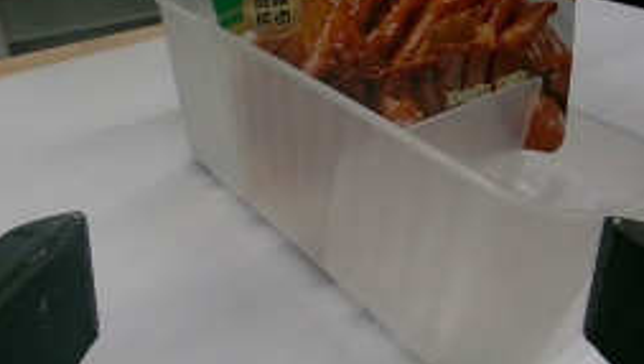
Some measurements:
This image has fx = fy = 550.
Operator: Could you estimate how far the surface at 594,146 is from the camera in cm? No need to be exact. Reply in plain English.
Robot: The camera sees the surface at 594,146 at a depth of 28 cm.
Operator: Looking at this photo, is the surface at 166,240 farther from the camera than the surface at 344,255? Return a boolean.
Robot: true
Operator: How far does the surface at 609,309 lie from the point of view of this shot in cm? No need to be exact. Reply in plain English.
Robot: The surface at 609,309 appears at a camera distance of 9 cm.
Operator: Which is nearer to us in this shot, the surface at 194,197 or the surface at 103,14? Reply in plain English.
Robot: For the surface at 194,197 versus the surface at 103,14, closer to the camera is the surface at 194,197.
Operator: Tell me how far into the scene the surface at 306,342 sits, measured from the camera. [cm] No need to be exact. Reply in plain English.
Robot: Along the camera's viewing axis, the surface at 306,342 is 23 cm out.
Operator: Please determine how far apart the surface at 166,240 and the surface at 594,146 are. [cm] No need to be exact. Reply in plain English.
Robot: The distance from the surface at 166,240 to the surface at 594,146 is 22 cm.
